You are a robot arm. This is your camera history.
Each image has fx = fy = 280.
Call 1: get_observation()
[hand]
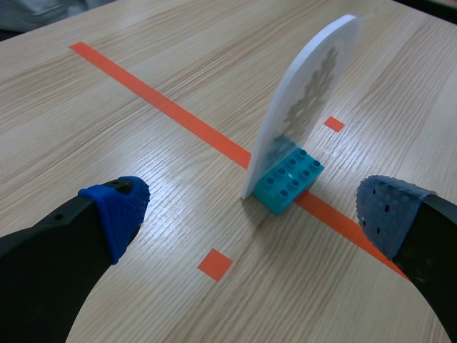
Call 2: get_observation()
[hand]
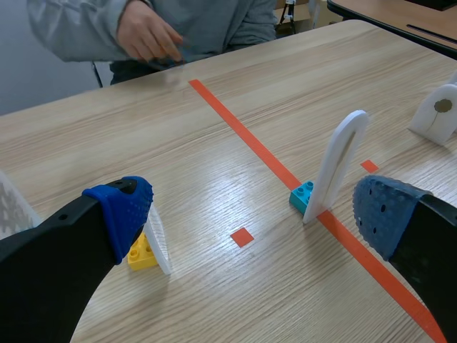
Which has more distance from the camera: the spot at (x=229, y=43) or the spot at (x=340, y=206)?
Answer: The spot at (x=229, y=43)
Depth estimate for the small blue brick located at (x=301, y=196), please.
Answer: Roughly 33.5 cm
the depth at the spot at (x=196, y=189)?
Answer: Roughly 36.4 cm
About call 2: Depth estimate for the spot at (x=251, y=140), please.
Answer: Roughly 42.5 cm
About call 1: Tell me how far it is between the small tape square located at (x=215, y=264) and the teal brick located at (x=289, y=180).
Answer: Roughly 9.5 cm
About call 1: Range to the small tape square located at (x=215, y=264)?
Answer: Roughly 22.0 cm
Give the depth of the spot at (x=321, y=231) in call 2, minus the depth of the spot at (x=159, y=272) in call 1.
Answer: 11.5 cm
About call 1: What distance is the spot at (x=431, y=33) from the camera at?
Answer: Roughly 49.6 cm
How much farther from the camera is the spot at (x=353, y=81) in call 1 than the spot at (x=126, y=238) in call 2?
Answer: 28.1 cm
